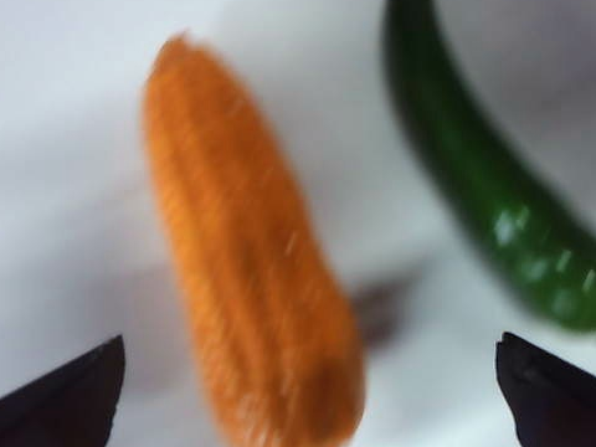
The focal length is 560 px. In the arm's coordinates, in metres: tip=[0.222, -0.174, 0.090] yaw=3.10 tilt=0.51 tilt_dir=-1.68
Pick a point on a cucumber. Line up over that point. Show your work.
Cucumber: at (489, 190)
Spot straight below the gripper: (309, 351)
Offset right in the picture ≈ 0.060 m
Offset up in the picture ≈ 0.051 m
Picture right, in the arm's axes = (cos(yaw), sin(yaw)) = (cos(3.10), sin(3.10)) = (-0.999, 0.042)
Picture up, in the arm's axes = (-sin(yaw), cos(yaw)) = (-0.042, -0.999)
Move = offset right × picture right + offset up × picture up = 0.060 × (-0.999, 0.042) + 0.051 × (-0.042, -0.999) = (-0.062, -0.048) m
Goal = tip + move = (0.222, -0.174) + (-0.062, -0.048) = (0.160, -0.222) m
Distance to move = √((-0.062)² + (-0.048)²) = 0.078 m
Already lined up (within 0.02 m)? 0.078 ≥ 0.02, so no
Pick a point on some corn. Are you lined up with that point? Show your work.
Corn: at (253, 313)
Spot straight below the gripper: (309, 351)
Offset right in the picture ≈ -0.014 m
Offset up in the picture ≈ 0.010 m
Picture right, in the arm's axes = (cos(yaw), sin(yaw)) = (cos(3.10), sin(3.10)) = (-0.999, 0.042)
Picture up, in the arm's axes = (-sin(yaw), cos(yaw)) = (-0.042, -0.999)
Move = offset right × picture right + offset up × picture up = -0.014 × (-0.999, 0.042) + 0.010 × (-0.042, -0.999) = (0.014, -0.011) m
Goal = tip + move = (0.222, -0.174) + (0.014, -0.011) = (0.236, -0.185) m
Distance to move = √(0.014² + (-0.011)²) = 0.018 m
Lined up (within 0.02 m)? 0.018 < 0.02, so yes
